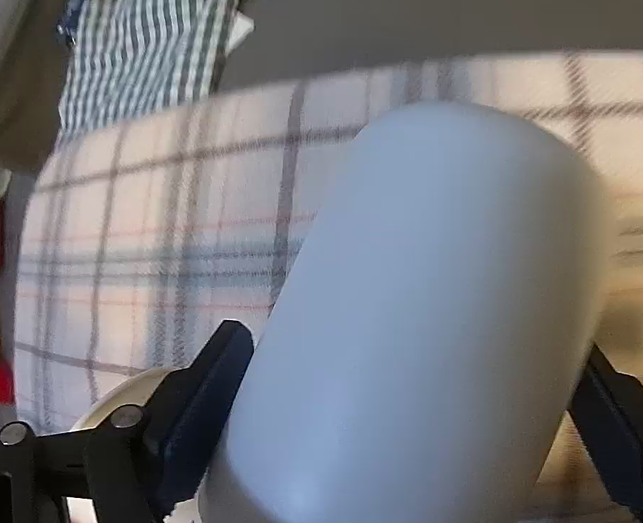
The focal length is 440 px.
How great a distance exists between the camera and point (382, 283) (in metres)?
0.071

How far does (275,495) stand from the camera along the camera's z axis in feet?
0.230

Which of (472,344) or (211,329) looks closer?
(472,344)

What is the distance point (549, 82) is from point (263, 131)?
110 millimetres

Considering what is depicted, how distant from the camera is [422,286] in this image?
68 mm

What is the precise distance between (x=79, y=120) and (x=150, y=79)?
132 mm

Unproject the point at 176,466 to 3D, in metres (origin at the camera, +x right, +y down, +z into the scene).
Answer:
(-0.028, 0.037, 0.072)

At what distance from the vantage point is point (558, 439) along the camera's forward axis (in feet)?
0.378

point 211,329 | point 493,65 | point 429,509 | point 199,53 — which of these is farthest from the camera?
point 199,53

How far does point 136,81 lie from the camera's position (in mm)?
474

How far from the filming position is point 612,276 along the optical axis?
11.4 cm

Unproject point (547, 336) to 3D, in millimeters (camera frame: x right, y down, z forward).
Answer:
(38, 14, 68)

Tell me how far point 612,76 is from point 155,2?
52.3cm

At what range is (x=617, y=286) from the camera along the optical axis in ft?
0.372

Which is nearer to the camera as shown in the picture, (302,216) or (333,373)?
(333,373)

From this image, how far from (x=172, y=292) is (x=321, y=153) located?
0.273 feet

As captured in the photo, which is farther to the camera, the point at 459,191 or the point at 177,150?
the point at 177,150

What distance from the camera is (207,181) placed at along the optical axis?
0.176 meters

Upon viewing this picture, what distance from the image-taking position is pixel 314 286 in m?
0.079

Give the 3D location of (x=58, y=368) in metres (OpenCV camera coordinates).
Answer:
(-0.143, 0.060, 0.201)

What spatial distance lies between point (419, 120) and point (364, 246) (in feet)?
0.087

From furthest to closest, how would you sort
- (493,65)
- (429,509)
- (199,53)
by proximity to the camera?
(199,53)
(493,65)
(429,509)

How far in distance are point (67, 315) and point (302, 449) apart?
18.5cm
